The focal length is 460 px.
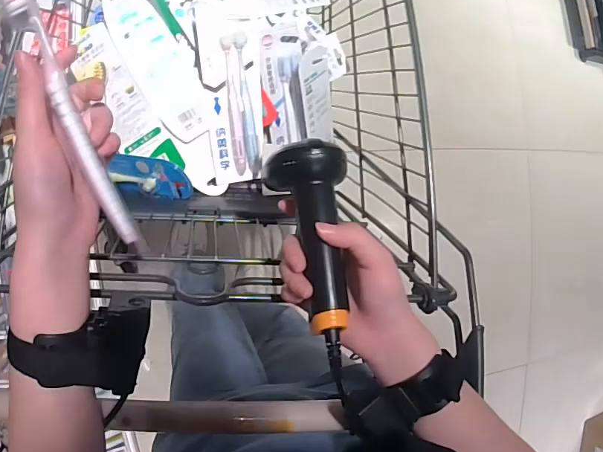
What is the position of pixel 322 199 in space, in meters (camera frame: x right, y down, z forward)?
(0.016, -0.020, 0.337)

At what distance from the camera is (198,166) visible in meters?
0.572

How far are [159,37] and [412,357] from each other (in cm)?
47.0

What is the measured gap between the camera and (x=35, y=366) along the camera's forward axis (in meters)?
0.236

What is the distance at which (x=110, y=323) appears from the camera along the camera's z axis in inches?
10.60

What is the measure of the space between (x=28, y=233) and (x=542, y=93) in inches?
65.29

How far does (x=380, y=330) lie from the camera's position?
325mm

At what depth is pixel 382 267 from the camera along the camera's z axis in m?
0.318

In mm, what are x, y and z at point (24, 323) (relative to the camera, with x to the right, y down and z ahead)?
(-167, 55, 234)

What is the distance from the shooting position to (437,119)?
4.869ft

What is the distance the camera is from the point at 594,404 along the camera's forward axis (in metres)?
1.602

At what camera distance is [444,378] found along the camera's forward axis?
31.5 cm

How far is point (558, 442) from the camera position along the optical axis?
1.613 meters

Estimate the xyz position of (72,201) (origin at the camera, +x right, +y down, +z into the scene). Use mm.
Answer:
(-133, -17, 242)
